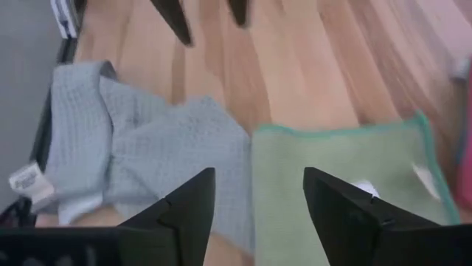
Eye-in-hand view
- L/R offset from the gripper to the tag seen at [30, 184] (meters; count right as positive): -0.193
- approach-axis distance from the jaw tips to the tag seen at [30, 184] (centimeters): 8.5
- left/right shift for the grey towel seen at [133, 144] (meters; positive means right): -0.109
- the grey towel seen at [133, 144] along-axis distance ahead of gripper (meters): 0.116
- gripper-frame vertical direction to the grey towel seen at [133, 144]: down
